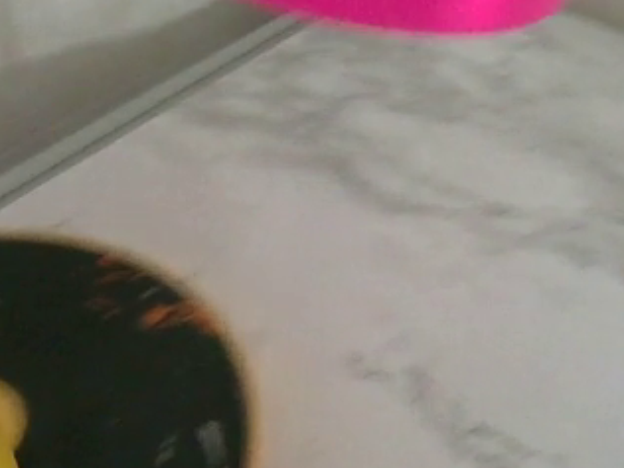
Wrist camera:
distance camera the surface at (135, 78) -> ~0.414 m.
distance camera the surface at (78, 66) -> ~0.390 m.
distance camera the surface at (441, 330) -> ~0.268 m.
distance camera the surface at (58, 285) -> ~0.242 m.
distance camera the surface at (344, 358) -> ~0.255 m.
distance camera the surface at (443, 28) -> ~0.125 m.
